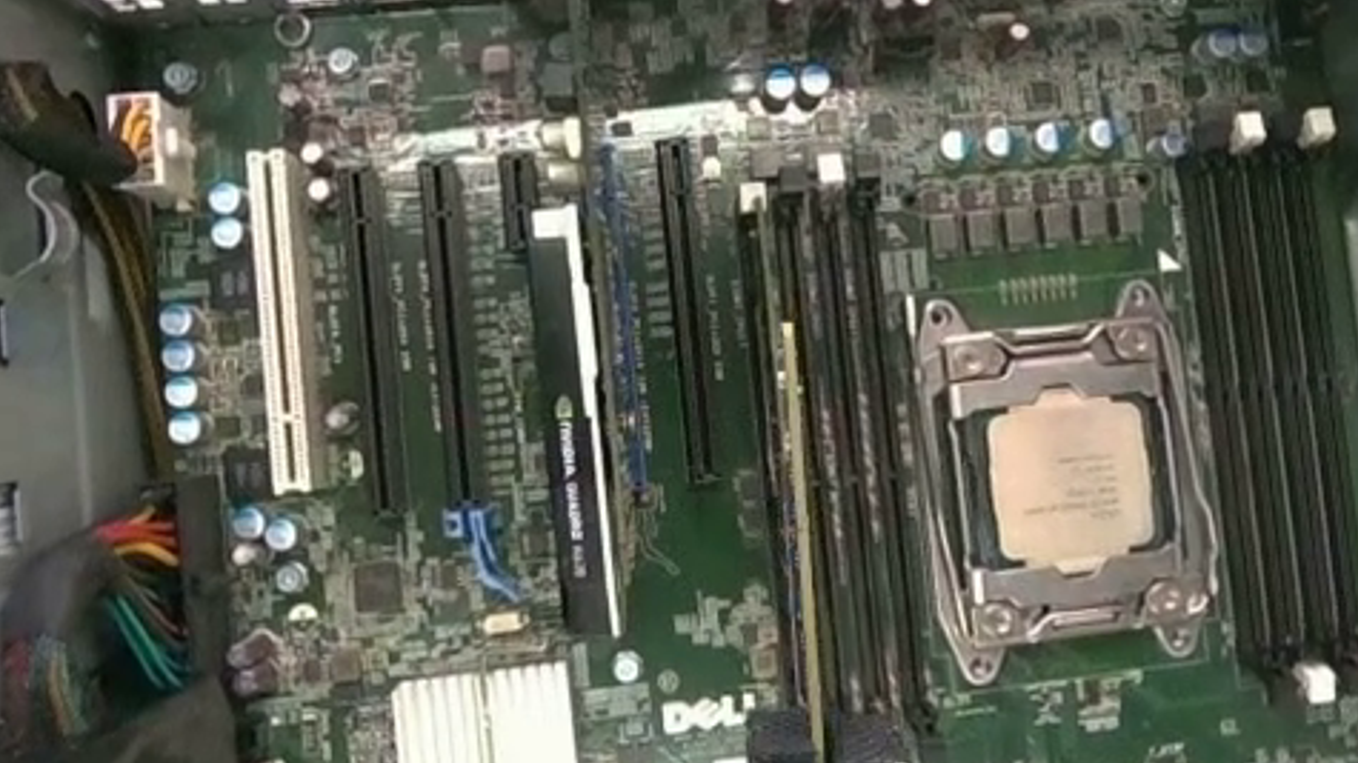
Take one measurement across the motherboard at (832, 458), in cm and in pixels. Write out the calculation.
Real span ≈ 30.3 cm
Endpoints: (231, 537), (1354, 390)
Apparent span = √((1354 - 231)² + (537 - 390)²) = 1133 px
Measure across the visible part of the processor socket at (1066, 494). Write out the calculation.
Real span ≈ 8.3 cm
Endpoints: (1048, 326), (1081, 635)
Apparent span = √((1081 - 1048)² + (635 - 326)²) = 311 px
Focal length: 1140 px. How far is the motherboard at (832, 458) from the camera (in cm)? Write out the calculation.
Depth = focal length × real span / apparent span = 1140 × 30.3 / 1133 = 30.5 cm
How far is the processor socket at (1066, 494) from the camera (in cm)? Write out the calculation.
Depth = focal length × real span / apparent span = 1140 × 8.3 / 311 = 30.4 cm
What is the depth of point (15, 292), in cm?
23.9
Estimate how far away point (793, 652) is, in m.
0.296
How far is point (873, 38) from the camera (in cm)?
31.0
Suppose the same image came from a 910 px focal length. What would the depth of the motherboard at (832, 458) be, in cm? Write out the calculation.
Depth = focal length × real span / apparent span = 910 × 30.3 / 1133 = 24.3 cm
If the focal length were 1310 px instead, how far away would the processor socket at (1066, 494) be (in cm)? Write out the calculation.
Depth = focal length × real span / apparent span = 1310 × 8.3 / 311 = 35.0 cm
